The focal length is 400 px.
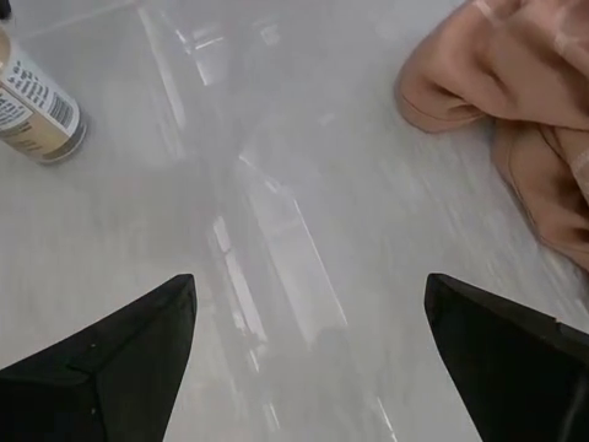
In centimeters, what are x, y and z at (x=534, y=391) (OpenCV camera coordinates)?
(4.1, 2.9, 6.9)

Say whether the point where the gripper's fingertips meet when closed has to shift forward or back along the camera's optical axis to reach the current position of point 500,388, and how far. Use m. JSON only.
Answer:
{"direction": "back", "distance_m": 0.031}

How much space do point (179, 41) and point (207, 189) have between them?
0.144 meters

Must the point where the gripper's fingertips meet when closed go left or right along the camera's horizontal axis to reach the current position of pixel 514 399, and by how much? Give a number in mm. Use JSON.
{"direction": "right", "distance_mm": 34}

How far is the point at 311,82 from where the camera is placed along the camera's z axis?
315 millimetres

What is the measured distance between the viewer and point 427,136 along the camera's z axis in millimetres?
291

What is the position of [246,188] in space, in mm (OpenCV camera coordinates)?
(-36, -24, 292)

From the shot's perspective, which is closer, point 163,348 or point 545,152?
point 163,348

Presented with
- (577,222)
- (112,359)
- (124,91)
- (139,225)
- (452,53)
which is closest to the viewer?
(112,359)

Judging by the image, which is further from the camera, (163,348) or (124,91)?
(124,91)

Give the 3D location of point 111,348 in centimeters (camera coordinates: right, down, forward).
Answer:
(-3.0, 2.1, 6.3)

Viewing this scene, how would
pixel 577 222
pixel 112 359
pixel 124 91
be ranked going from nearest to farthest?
1. pixel 112 359
2. pixel 577 222
3. pixel 124 91

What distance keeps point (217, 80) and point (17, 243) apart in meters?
0.201

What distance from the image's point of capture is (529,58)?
24.4 cm

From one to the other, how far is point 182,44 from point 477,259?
288 millimetres

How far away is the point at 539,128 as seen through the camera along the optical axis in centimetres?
25.7

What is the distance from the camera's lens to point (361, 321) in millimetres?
256

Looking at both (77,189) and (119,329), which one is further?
(77,189)

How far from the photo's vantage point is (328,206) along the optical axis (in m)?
0.282

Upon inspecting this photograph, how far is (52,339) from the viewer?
0.270m

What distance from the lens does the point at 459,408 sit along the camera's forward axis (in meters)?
0.236

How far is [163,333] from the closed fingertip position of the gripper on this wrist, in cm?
4.4

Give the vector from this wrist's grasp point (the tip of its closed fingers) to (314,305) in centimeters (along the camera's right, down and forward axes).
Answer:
(0.7, 3.6, 15.2)

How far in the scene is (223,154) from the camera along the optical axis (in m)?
0.302

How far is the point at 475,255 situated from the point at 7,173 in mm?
361

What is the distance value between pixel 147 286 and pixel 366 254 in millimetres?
153

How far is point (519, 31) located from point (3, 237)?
389 millimetres
